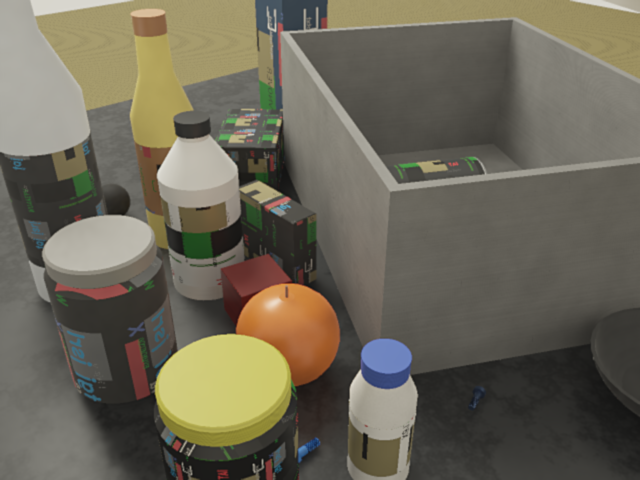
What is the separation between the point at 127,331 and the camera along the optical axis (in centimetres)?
44.4

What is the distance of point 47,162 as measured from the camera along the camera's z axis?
1.671 feet

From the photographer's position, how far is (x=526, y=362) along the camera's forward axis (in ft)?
1.71

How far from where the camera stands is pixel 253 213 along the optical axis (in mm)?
607

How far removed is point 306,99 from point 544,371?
34.0 centimetres

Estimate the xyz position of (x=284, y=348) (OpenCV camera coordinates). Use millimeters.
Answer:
(-25, 78, 455)

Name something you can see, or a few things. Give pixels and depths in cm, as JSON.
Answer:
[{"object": "jar", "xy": [110, 306], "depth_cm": 42.8}, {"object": "bottle", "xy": [382, 413], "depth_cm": 38.1}]

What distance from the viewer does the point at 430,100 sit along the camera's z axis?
2.695 feet

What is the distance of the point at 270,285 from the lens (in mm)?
532

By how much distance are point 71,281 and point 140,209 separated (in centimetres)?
32.1

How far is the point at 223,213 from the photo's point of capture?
0.55 metres

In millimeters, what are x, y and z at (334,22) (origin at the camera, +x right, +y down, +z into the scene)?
(100, -1504, 4394)

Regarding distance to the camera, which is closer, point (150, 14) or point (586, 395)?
point (586, 395)

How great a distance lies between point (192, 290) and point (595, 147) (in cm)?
43.6

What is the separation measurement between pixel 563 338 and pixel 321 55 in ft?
1.41

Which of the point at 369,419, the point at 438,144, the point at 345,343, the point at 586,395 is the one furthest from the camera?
the point at 438,144

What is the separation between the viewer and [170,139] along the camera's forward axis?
59.7cm

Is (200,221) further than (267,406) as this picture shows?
Yes
